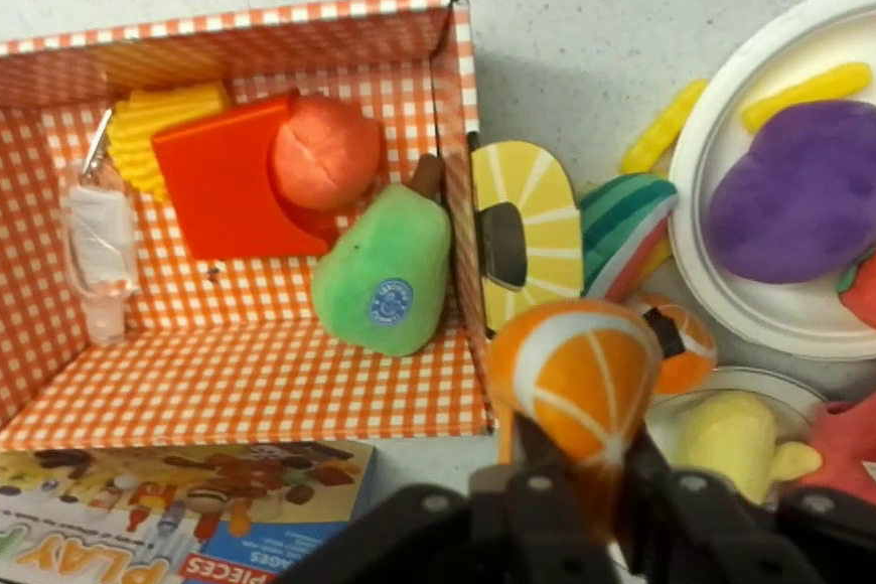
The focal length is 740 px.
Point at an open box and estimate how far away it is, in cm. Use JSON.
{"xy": [236, 386], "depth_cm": 37.6}
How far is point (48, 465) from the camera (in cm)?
38.4
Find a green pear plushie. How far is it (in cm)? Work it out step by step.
Pixel: (389, 276)
Endpoints: (338, 337), (448, 220)
Size in the image = √((448 - 338)² + (337 - 220)²) = 161 px
True size ≈ 7.6 cm
Depth = focal length · true size / size in the image = 740 · 7.6 / 161 = 34.9 cm
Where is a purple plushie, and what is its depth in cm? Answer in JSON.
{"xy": [816, 189], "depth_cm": 30.1}
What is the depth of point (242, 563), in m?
0.350
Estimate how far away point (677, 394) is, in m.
0.363
